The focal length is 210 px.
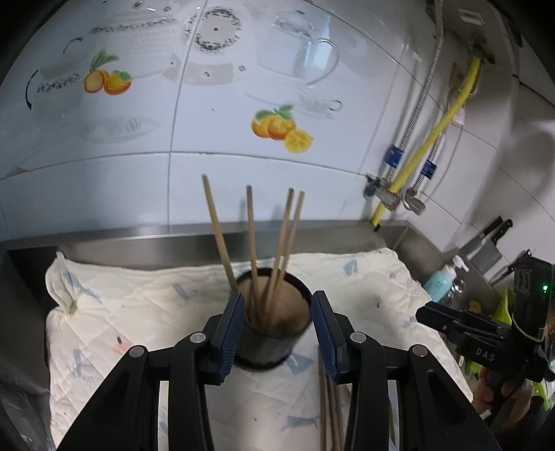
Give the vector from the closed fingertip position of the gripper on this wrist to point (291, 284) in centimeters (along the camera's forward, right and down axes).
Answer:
(15.1, 1.9, 2.4)

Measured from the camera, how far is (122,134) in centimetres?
17.7

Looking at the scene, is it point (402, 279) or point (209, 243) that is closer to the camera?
point (209, 243)

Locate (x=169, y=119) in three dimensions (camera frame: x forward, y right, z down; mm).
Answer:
(196, -125, -140)

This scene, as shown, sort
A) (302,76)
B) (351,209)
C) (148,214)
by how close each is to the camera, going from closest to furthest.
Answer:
(302,76), (148,214), (351,209)

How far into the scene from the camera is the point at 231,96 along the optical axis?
0.685 feet

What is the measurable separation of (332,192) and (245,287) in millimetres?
240

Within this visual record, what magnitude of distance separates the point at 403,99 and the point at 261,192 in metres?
0.34

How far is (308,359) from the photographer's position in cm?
29.3

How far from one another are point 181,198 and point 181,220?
0.118ft

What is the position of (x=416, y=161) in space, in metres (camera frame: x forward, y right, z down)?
(0.370, 0.302, -0.172)

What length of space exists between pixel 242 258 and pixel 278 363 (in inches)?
7.06

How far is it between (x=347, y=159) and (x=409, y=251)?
0.41 metres

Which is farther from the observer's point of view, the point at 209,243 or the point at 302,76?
the point at 209,243

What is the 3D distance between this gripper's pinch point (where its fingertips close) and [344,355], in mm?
66

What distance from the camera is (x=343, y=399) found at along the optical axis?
24.5 cm

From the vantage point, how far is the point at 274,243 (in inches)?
14.48

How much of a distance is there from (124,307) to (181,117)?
28.7 centimetres

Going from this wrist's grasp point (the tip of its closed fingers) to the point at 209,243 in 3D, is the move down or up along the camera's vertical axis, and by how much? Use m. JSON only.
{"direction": "up", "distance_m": 0.031}

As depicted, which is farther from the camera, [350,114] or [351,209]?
[351,209]

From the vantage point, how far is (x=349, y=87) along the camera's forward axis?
0.25 metres

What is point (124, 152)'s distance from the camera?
0.19 m

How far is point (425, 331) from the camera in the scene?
0.39m

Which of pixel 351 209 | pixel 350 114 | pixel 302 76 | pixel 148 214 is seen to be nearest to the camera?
pixel 302 76

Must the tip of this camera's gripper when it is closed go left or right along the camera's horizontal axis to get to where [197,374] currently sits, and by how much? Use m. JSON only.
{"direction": "left", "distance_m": 0.028}

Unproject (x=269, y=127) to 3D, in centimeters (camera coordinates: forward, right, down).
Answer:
(25.7, -1.1, -15.0)

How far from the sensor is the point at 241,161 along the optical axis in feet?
0.90
